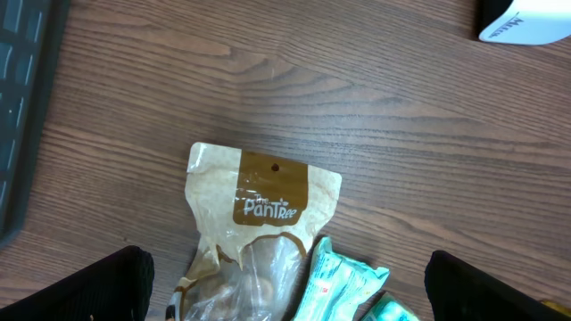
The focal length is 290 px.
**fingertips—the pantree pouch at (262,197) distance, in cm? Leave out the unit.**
16.0

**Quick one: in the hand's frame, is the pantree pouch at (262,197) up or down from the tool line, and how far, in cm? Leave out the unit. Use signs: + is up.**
-6.8

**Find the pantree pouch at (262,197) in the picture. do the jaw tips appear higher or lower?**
lower

